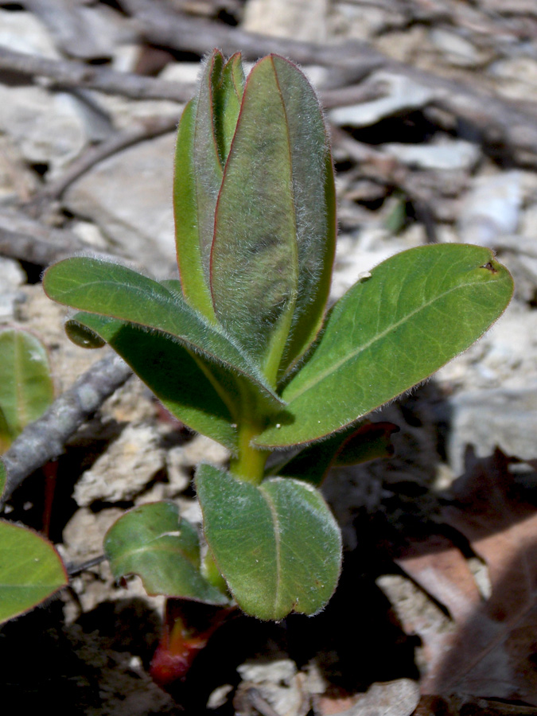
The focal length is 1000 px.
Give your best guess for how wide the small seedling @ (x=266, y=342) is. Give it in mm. 85 mm.
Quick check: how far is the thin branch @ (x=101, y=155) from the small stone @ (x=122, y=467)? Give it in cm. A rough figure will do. 11 cm.
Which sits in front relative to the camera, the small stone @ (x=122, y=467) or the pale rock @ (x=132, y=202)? The small stone.
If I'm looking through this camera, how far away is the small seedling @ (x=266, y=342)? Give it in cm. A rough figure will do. 16 cm.
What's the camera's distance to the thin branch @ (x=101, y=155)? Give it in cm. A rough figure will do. 27 cm.
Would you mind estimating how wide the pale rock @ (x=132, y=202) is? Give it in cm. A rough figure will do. 3 cm.
